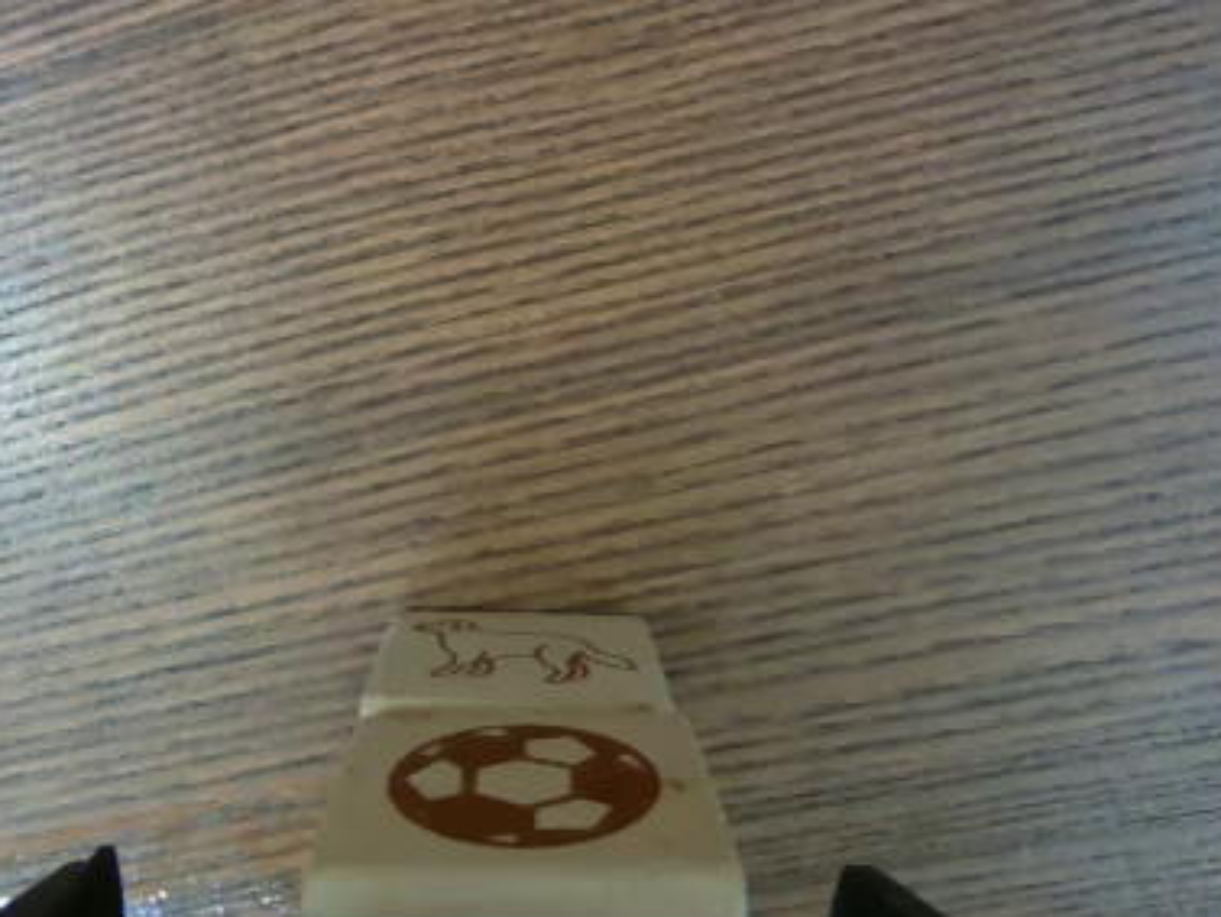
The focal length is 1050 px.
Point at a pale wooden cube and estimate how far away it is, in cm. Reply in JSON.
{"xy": [464, 659], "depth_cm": 11.3}
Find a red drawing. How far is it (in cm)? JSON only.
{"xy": [500, 785], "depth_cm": 8.4}
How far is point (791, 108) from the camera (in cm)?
11.3
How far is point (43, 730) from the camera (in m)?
0.137
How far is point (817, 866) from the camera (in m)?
0.136
